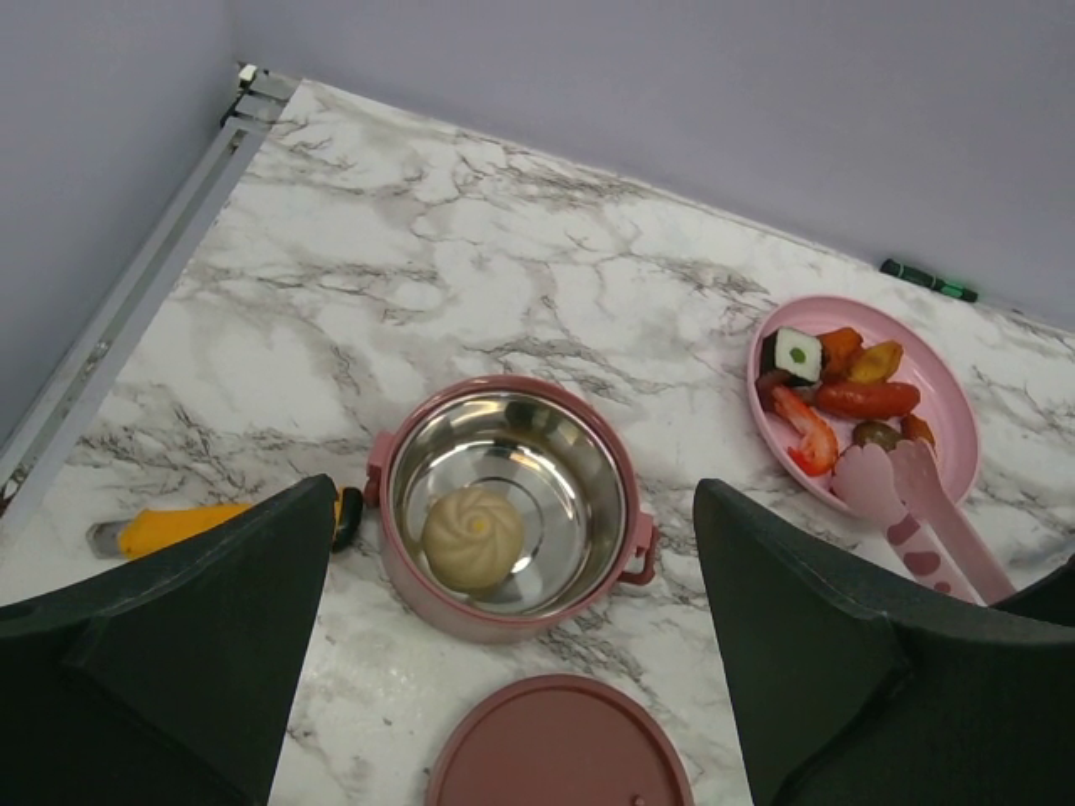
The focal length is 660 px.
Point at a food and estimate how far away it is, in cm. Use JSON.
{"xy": [472, 536], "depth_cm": 36.9}
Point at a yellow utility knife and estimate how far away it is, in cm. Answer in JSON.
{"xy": [155, 529], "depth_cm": 35.5}
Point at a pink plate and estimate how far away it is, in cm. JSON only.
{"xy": [946, 410], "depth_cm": 53.8}
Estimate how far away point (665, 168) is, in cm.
59.2
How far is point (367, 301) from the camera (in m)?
0.473
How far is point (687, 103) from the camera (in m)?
0.536
